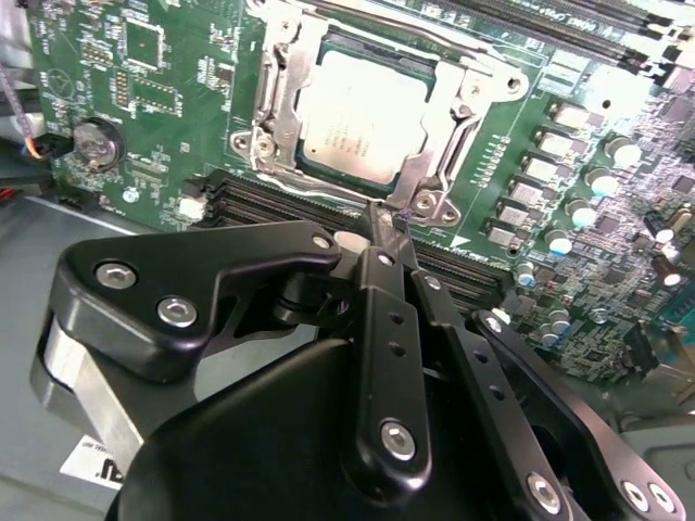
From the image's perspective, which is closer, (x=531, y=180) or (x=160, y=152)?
(x=531, y=180)

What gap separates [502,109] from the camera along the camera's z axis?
15.4 centimetres

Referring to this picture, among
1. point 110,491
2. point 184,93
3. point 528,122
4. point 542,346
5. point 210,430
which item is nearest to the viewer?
point 210,430

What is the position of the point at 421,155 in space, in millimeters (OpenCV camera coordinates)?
(29, -39, 163)

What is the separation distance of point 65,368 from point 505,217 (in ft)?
0.496

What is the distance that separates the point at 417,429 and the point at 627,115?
0.140m

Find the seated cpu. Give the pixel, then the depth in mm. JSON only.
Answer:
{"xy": [365, 118], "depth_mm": 159}

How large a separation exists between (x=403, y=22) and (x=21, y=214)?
0.651 feet

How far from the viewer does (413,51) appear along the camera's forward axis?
146mm

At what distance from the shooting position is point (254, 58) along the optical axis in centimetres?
16.2

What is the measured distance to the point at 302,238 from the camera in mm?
110

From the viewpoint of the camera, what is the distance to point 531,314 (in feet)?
0.660

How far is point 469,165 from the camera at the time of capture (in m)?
0.168

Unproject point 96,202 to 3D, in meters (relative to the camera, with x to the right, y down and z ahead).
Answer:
(-0.128, -0.029, 0.219)

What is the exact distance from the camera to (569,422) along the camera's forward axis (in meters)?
0.093

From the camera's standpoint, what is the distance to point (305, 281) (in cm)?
10.8

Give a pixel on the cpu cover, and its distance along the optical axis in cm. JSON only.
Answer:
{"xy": [430, 179], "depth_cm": 17.0}

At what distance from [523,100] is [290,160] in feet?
0.297

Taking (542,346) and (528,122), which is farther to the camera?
(542,346)
